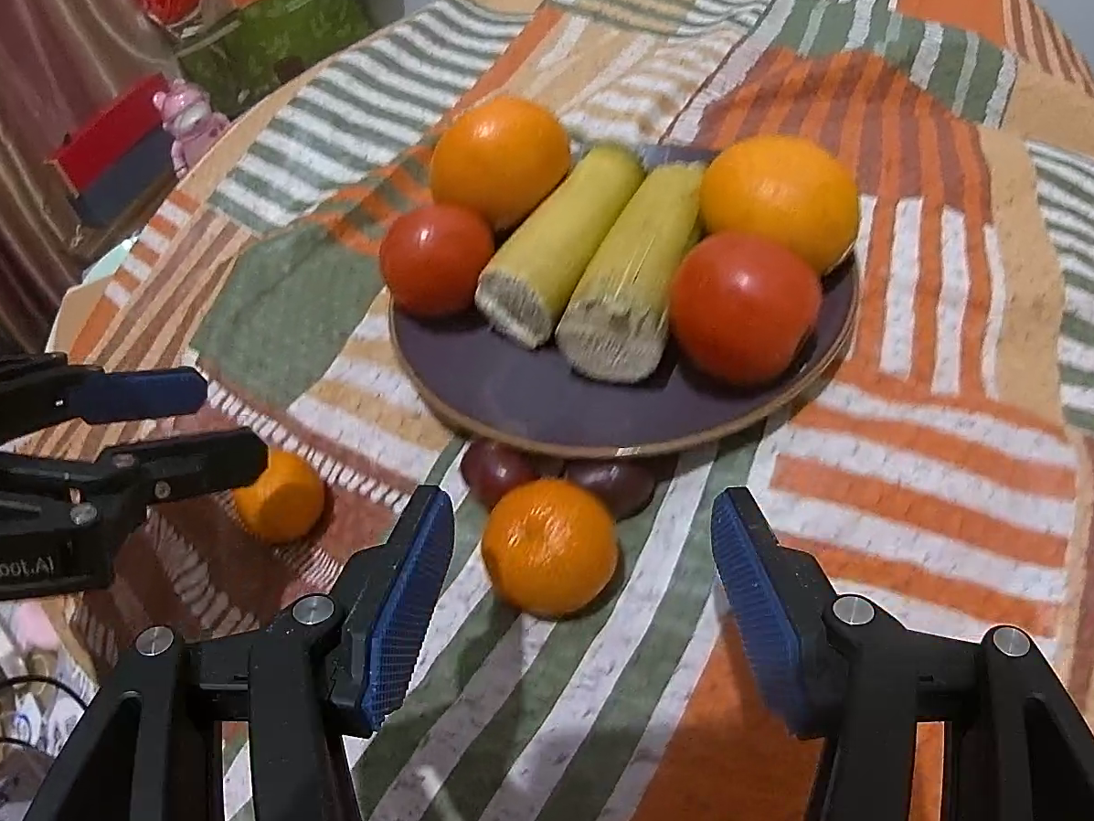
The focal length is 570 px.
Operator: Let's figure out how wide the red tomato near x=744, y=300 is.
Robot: Approx. 4.5 centimeters.
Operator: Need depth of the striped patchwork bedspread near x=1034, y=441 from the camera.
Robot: Approx. 15.3 centimeters.
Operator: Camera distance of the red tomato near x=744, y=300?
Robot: Approx. 15.9 centimeters.
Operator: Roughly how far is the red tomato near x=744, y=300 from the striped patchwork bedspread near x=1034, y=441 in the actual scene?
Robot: Approx. 12.4 centimeters.
